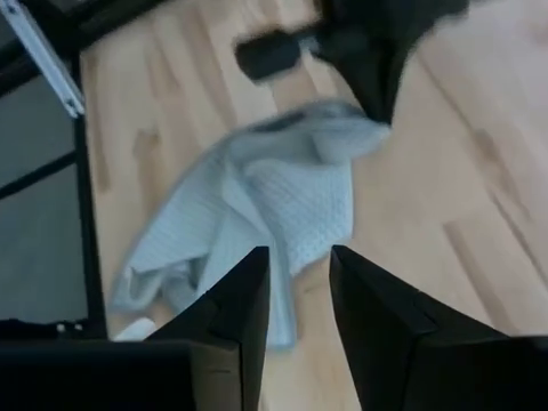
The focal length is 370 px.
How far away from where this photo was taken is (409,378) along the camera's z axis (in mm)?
61

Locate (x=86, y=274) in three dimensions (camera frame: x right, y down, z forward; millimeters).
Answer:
(-196, 72, 386)

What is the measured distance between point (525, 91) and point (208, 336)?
348 mm

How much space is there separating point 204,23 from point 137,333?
36.2cm

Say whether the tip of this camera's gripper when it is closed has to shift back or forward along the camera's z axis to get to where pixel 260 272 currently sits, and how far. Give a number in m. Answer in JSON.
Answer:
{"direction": "back", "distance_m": 0.023}

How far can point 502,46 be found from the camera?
323 millimetres

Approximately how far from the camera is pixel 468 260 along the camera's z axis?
278 millimetres

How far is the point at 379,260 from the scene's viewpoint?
0.30 m

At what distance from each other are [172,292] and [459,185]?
26.0cm

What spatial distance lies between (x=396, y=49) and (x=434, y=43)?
4.87 inches

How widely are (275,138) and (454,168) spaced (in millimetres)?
149

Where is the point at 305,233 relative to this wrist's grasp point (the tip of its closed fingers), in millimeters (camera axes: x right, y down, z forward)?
(16, 5, 194)

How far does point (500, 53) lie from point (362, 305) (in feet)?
1.11

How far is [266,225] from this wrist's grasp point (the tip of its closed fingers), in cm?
19.1

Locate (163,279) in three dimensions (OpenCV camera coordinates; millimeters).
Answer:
(-97, 65, 328)

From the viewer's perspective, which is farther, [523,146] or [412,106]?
[412,106]

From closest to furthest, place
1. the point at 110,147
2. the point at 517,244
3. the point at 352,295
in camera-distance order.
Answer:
1. the point at 352,295
2. the point at 517,244
3. the point at 110,147

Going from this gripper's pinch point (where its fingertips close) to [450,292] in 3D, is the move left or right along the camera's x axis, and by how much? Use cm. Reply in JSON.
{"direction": "right", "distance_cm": 12.1}

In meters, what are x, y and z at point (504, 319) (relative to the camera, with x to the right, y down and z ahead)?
(0.161, 0.079, 0.259)

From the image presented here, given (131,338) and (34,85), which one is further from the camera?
(34,85)

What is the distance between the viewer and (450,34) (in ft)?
1.12

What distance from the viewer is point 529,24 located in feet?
1.05

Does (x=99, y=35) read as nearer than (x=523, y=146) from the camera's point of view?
No

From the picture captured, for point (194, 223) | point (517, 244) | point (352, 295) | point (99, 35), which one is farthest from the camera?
point (99, 35)

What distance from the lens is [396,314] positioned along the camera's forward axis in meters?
0.07

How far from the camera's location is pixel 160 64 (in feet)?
1.49

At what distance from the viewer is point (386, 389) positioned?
0.07 m
